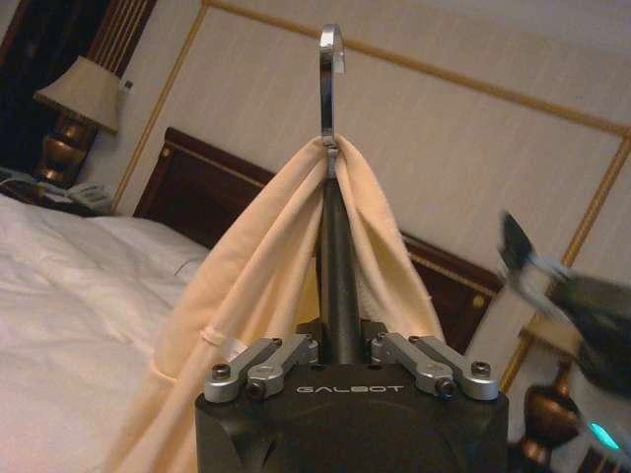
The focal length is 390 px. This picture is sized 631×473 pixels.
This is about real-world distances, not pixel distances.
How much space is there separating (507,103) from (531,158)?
283 mm

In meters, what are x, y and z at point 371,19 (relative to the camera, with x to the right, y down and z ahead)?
(0.288, -1.174, 2.039)

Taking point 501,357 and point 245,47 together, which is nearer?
point 501,357

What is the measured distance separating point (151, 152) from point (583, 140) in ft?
7.496

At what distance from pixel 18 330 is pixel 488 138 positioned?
73.83 inches

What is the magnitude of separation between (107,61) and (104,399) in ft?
8.322

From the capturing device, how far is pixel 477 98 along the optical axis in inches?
72.86

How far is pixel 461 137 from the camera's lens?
185.6 centimetres

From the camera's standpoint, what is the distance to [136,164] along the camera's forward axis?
2.386 metres

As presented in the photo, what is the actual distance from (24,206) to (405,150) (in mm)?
1605

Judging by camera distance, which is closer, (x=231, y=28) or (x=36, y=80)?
(x=231, y=28)

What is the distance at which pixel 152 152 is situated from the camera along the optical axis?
92.87 inches

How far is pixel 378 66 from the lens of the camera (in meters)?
2.005

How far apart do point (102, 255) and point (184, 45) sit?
1.646m

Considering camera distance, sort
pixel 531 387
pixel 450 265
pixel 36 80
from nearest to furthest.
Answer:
pixel 531 387 < pixel 450 265 < pixel 36 80

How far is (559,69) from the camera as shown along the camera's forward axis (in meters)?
1.757

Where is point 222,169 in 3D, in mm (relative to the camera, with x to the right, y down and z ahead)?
(-520, -395, 2146)

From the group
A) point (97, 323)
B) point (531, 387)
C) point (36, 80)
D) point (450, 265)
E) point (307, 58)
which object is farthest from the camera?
point (36, 80)

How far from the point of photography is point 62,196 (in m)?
2.039

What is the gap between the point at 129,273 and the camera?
1.236 meters

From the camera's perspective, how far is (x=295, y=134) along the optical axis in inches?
82.75

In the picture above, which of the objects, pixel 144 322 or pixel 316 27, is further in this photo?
pixel 316 27

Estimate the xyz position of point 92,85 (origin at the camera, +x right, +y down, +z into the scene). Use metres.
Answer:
(-1.255, -0.875, 2.157)
